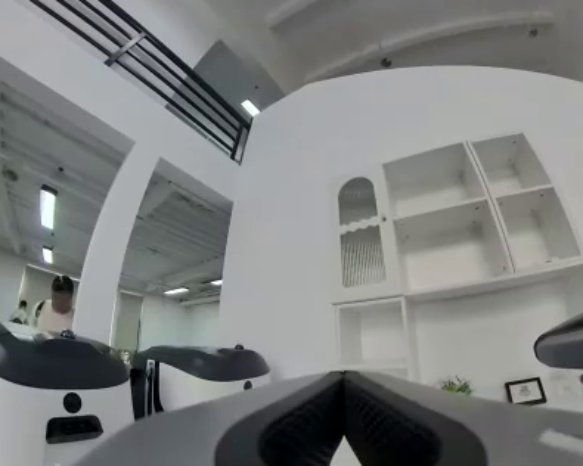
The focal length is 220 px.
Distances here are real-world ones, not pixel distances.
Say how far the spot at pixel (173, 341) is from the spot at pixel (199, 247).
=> about 3.27m
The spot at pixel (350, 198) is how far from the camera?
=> about 1.02m
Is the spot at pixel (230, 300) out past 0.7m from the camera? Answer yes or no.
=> yes
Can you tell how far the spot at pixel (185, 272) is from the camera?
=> about 4.62m
